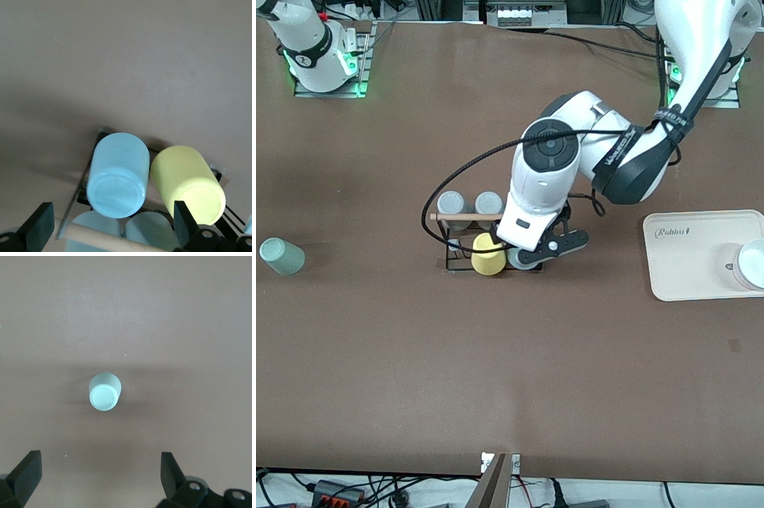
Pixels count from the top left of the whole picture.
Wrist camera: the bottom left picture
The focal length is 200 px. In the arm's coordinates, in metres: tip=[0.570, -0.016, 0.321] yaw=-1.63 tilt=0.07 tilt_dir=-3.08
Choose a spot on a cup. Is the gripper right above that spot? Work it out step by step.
Cup: at (104, 392)
Going straight down, the gripper lands at: (108, 390)
Gap right in the picture: about -0.009 m
Gap up in the picture: about -0.003 m
Picture right, in the arm's axes = (cos(yaw), sin(yaw)) = (cos(-1.63), sin(-1.63)) = (-0.059, -0.998)
Picture up, in the arm's axes = (-sin(yaw), cos(yaw)) = (0.998, -0.059)
Move = gap right * picture right + gap up * picture up = -0.009 * (-0.059, -0.998) + (-0.003) * (0.998, -0.059) = (-0.002, 0.009) m
Goal = tip + move = (0.570, -0.016) + (-0.002, 0.009) = (0.568, -0.007) m
Length of the move = sqrt((-0.002)^2 + 0.009^2) = 0.009 m
Lined up (within 0.02 m)? 0.009 < 0.02, so yes
